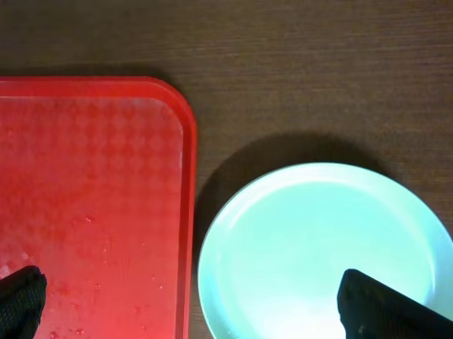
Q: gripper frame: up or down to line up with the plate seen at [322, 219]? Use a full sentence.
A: In the gripper's frame, the vertical direction toward the plate seen at [322, 219] is down.
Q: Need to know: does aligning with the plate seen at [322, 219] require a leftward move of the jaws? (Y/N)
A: N
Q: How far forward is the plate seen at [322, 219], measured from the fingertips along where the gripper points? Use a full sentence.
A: The along-axis distance from the fingertips to the plate seen at [322, 219] works out to 138 mm.
